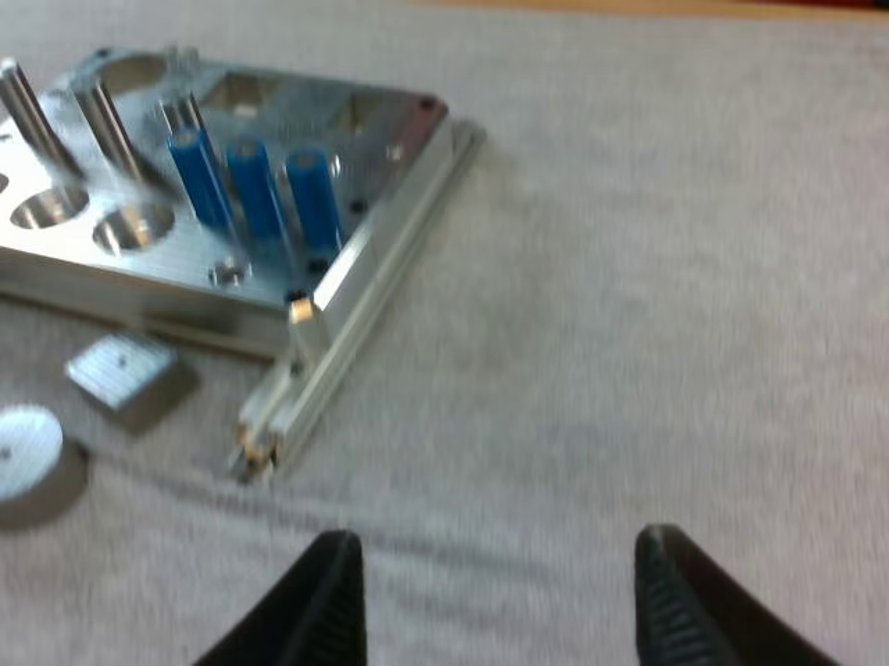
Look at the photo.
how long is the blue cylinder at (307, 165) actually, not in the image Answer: around 1.9 in
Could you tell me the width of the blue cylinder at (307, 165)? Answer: Roughly 0.7 in.
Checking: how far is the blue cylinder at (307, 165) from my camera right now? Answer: The blue cylinder at (307, 165) sits about 14.8 in away.
